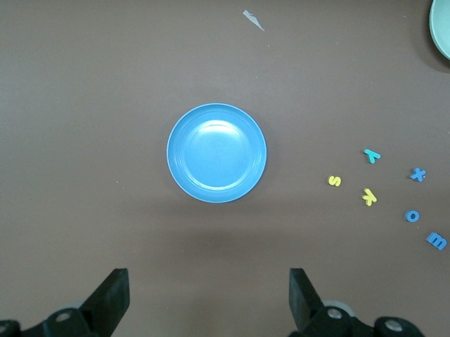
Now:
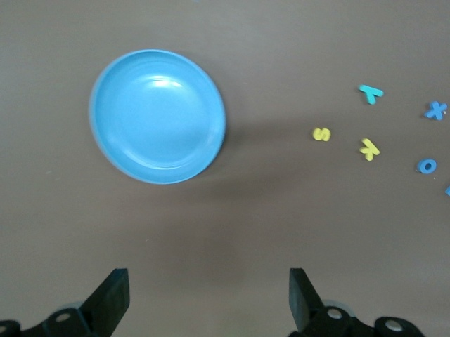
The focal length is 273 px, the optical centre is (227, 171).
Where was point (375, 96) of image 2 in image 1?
[374, 158]
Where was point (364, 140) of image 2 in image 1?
[366, 190]
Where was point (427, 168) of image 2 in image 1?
[412, 217]
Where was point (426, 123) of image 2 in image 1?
[411, 182]
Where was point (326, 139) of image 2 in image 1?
[337, 185]
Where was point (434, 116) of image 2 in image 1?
[416, 178]
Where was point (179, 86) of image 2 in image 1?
[235, 131]
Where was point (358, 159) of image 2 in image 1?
[360, 204]
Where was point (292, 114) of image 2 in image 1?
[313, 163]
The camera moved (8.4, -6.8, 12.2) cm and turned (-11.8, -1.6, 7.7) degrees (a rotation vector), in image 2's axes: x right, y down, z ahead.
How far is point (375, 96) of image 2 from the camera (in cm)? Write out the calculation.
Same point in image 1: (374, 158)
Lens distortion: small
Corrected for the turn = (374, 158) rotated by (11.8, 1.6, -7.7) degrees = (383, 78)
Parallax in y = 78 − 96 = -18 px
Pixels from centre = 78 − 171 = -93 px
Depth = (focal length × move down − pixels from centre × move ahead) ÷ parallax = (273 × (-6.8) − (-93) × 12.2) ÷ (-18) = (-1856.4 − (-1134.6)) ÷ (-18) = -721.8 ÷ (-18) = 40.1 cm
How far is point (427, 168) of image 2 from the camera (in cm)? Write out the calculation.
Same point in image 1: (412, 217)
Lens distortion: small
Corrected for the turn = (412, 217) rotated by (11.8, 1.6, -7.7) degrees = (423, 135)
Parallax in y = 135 − 168 = -33 px
Pixels from centre = 135 − 171 = -36 px
Depth = (focal length × move down − pixels from centre × move ahead) ÷ parallax = (273 × (-6.8) − (-36) × 12.2) ÷ (-33) = (-1856.4 − (-439.2)) ÷ (-33) = -1417.2 ÷ (-33) = 42.9 cm
